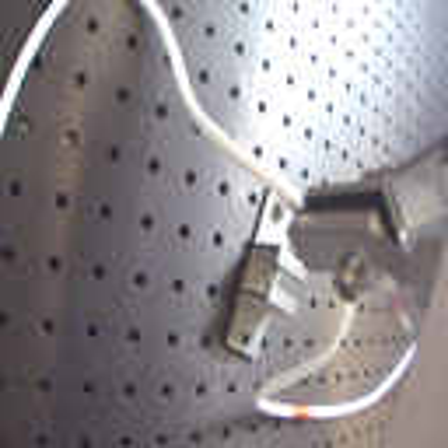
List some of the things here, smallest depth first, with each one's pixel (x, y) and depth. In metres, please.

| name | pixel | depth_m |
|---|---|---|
| white cable | [15, 78] | 0.150 |
| gray metal bracket | [271, 257] | 0.233 |

